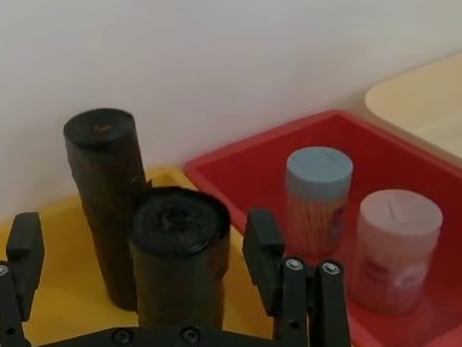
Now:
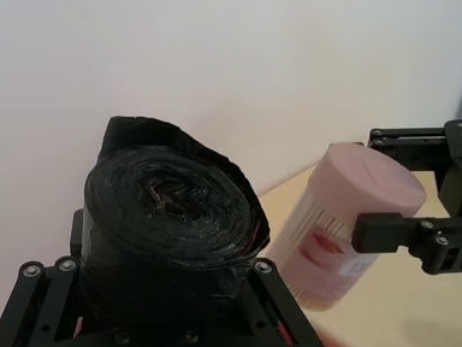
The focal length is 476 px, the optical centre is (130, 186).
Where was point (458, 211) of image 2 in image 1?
out of view
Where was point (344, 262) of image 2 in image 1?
moved
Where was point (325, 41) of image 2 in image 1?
out of view
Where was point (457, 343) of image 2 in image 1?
out of view
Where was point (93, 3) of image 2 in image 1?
out of view
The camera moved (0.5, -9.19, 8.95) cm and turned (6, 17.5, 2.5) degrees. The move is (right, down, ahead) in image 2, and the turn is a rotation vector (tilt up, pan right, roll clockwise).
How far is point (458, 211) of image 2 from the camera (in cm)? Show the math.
Same point in image 1: out of view, so can't triangulate
Depth ≈ 21.3 cm
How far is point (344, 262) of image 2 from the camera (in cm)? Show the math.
Same point in image 1: it moved, so can't triangulate
Depth ≈ 22.8 cm
